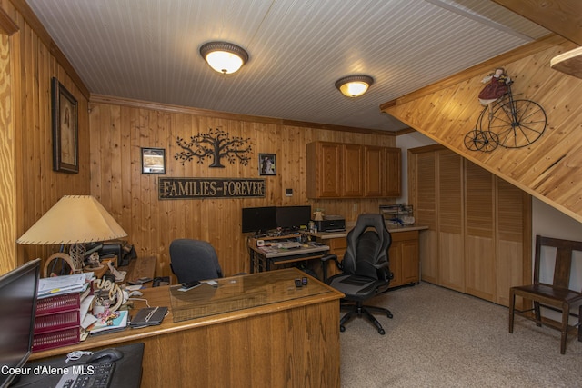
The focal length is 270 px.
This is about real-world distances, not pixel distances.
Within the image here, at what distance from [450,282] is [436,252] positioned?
18.4 inches

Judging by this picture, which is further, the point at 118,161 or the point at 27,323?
the point at 118,161

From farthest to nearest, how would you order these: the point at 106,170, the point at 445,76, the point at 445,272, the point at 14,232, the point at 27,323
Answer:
the point at 445,272, the point at 106,170, the point at 445,76, the point at 14,232, the point at 27,323

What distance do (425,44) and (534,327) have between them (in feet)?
10.2

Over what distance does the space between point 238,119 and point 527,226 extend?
12.5ft

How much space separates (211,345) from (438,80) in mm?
3053

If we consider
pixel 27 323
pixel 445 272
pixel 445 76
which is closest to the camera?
pixel 27 323

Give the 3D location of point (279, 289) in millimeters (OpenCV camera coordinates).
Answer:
(-78, 656, 1884)

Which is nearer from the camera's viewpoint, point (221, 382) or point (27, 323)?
point (27, 323)

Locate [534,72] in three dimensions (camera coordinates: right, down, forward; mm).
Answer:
(1841, -922, 2076)

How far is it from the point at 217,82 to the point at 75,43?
3.71ft

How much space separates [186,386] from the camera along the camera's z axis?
1.43 metres

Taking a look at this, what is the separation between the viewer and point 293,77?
2.71m

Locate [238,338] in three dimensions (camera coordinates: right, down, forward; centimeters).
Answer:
(-29, 81, 154)

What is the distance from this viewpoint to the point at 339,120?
4.27 m

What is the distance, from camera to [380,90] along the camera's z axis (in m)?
3.05

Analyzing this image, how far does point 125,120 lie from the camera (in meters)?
3.26

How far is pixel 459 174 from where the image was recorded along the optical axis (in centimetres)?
394

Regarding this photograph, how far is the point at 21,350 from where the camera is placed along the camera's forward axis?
0.99 m

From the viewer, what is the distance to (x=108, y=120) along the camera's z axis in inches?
126

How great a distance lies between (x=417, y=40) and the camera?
2.07 m

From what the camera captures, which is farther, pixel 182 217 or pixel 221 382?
pixel 182 217

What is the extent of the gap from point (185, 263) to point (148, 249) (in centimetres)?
138
